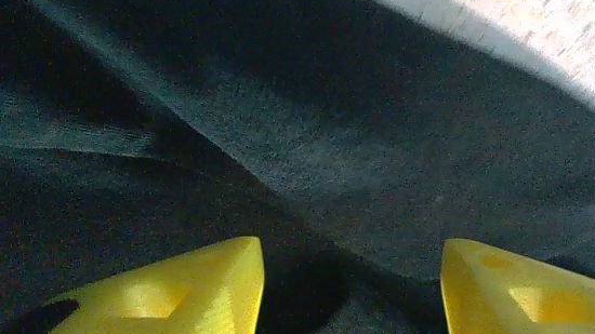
<question>How far does the hand have to reach forward to get level with the black shirt at (326, 150) in cm? A rough figure will do.</question>
<answer>about 5 cm</answer>
